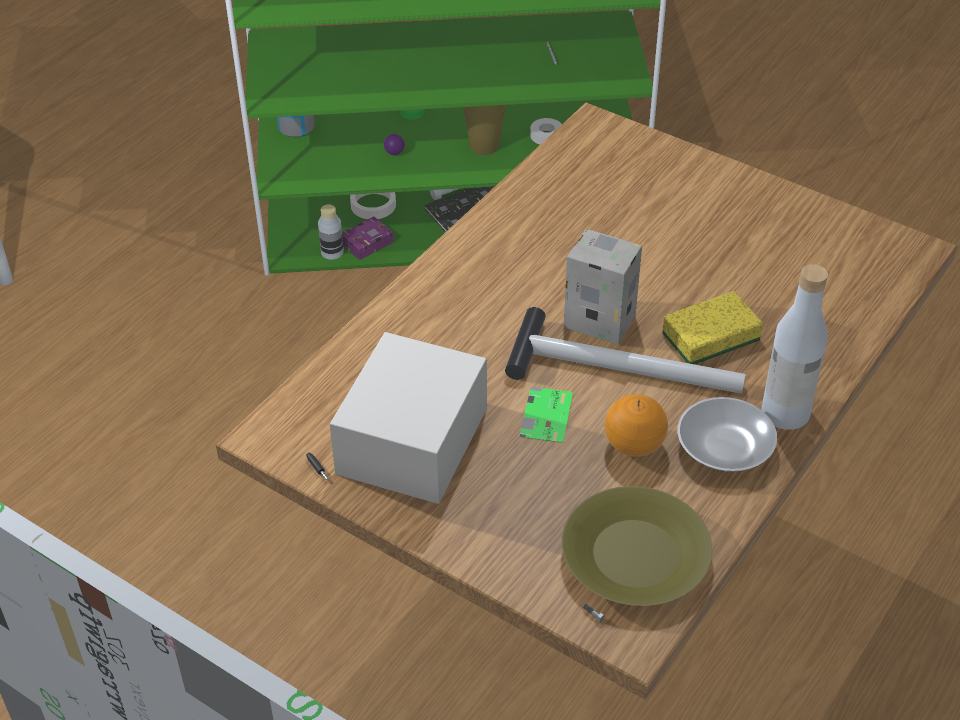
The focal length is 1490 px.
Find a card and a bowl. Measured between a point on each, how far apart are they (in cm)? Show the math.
Card: pixel (546, 414), depth ≈ 185.3 cm
Bowl: pixel (727, 434), depth ≈ 182.4 cm
Difference across the image ≈ 22.1 cm
Depth difference = 185.3 − 182.4 = 2.9 cm
Total distance = √(difference across the image² + depth difference²) = √(22.1² + 2.9²) = 22.3 cm
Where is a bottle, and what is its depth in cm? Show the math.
Position in the image: (797, 354)
Opposite edges: (774, 341), (824, 352)
Size in pixels = √((824 − 774)² + (352 − 341)²) = 51 px
Actual size ≈ 5.9 cm
Distance from the camera = focal length × actual size / size in pixels = 1490 × 5.9 / 51 = 172.4 cm
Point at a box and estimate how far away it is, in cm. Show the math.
Position in the image: (409, 417)
Opposite edges: (387, 488), (429, 344)
Size in pixels = √((429 − 387)² + (488 − 344)²) = 150 px
Actual size ≈ 18.3 cm
Distance from the camera = focal length × actual size / size in pixels = 1490 × 18.3 / 150 = 181.8 cm
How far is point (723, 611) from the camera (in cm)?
246.6
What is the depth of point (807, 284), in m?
1.688
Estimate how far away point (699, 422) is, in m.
1.832
